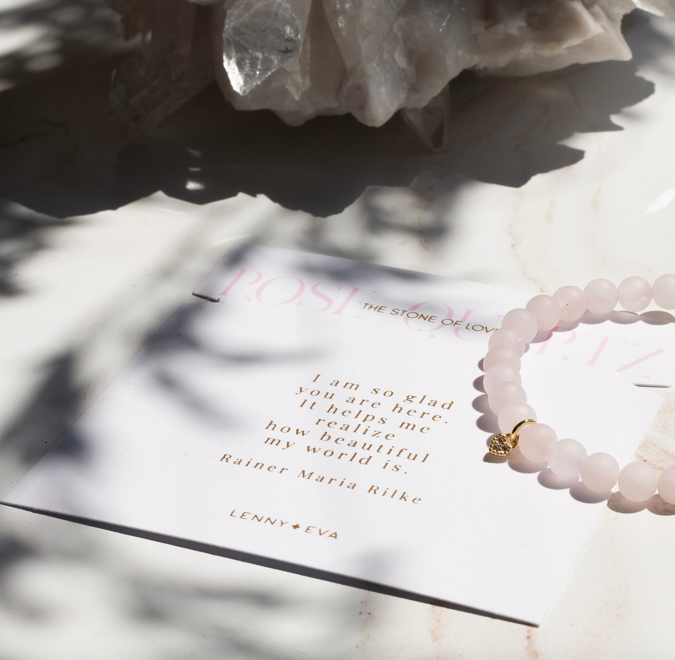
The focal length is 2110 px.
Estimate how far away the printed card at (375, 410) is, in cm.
44.9
